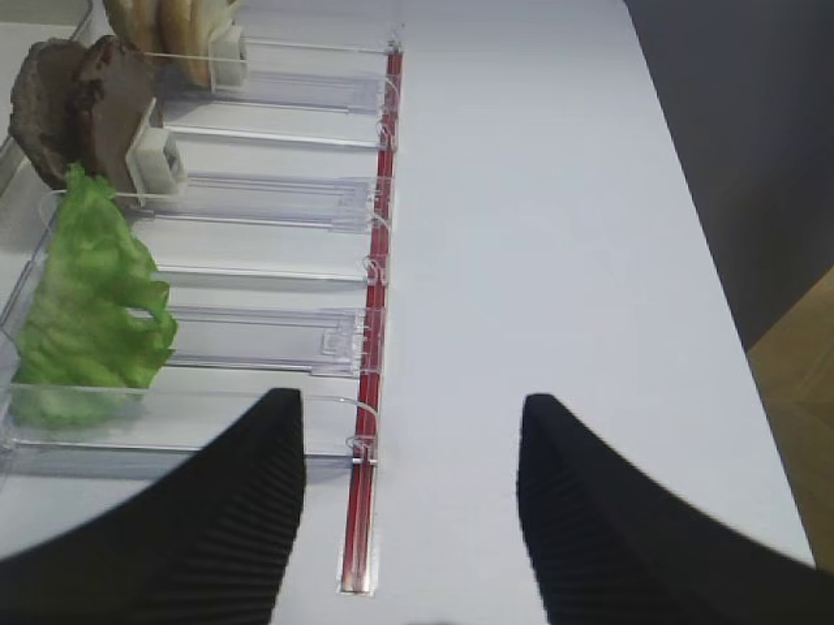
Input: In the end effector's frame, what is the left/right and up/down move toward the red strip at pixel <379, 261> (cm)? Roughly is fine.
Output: Left 2 centimetres; down 5 centimetres.
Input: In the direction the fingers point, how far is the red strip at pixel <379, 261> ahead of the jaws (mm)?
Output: 248 millimetres.
